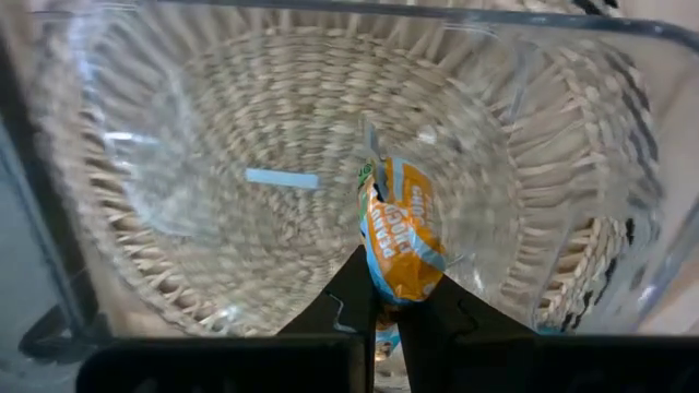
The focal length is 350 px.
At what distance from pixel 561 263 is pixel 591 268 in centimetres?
1.8

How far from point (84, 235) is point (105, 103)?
126 millimetres

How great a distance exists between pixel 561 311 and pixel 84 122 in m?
0.331

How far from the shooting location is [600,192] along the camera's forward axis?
0.189 metres

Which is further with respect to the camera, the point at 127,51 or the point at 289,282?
the point at 289,282

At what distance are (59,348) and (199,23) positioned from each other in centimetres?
33.9

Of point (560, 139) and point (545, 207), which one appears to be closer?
point (560, 139)

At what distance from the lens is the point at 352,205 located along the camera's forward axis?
0.216 meters

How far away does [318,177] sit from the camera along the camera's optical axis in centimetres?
20.9

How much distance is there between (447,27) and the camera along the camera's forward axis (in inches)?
6.17

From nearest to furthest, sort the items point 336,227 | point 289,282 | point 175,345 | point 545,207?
point 175,345 < point 545,207 < point 336,227 < point 289,282

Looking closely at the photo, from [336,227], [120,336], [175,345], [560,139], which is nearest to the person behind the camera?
[175,345]

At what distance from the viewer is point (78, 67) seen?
19.5 cm

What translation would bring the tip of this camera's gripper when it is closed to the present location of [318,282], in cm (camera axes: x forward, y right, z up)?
(14.8, -3.5, -4.1)

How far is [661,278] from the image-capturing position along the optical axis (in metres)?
0.218

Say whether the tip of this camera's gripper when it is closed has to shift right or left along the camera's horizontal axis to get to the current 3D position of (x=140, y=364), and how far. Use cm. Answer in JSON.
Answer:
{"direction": "left", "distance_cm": 3.1}

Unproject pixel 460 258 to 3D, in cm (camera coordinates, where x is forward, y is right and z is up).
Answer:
(22.6, 6.9, -3.7)

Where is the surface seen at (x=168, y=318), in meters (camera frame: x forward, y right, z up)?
(0.316, -0.165, -0.106)

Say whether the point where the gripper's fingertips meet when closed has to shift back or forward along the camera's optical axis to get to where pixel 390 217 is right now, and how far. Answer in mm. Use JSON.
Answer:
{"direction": "back", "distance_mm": 36}

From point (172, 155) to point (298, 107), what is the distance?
3.55 inches

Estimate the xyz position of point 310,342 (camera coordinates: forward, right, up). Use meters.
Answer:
(0.035, -0.004, -0.014)

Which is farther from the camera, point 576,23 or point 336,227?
point 336,227

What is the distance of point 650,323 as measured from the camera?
0.783 feet

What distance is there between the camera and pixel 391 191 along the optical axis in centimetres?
7.8

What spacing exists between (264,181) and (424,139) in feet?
0.322

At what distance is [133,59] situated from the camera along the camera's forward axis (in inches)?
7.39

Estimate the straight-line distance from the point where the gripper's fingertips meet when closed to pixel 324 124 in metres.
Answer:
0.103
